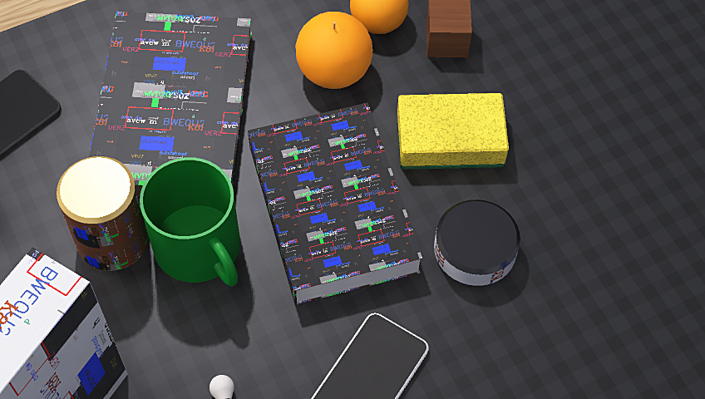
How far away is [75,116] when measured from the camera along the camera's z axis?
1304 millimetres

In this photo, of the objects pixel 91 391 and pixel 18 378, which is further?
pixel 91 391

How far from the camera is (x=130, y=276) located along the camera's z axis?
3.975 feet

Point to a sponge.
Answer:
[451, 130]

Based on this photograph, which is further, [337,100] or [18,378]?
[337,100]

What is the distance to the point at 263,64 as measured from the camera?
1.342 metres

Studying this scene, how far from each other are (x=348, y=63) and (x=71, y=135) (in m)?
0.309

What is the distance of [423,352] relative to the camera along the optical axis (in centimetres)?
116.8

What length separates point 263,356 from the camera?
117.2cm

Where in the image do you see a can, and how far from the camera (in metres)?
[476, 242], 1.197 metres

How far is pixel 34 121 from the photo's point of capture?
1290 mm

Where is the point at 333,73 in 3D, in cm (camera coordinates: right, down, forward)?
(-2.0, -13.4, 127.4)

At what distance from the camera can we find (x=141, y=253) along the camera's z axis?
47.83 inches

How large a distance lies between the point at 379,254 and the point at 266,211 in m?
0.139

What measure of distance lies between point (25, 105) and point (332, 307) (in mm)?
409

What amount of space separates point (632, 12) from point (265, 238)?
1.672ft

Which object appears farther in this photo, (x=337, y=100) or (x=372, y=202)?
(x=337, y=100)

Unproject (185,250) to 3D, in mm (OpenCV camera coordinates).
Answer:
(-160, 49, 1146)

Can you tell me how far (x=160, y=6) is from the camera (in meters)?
1.379
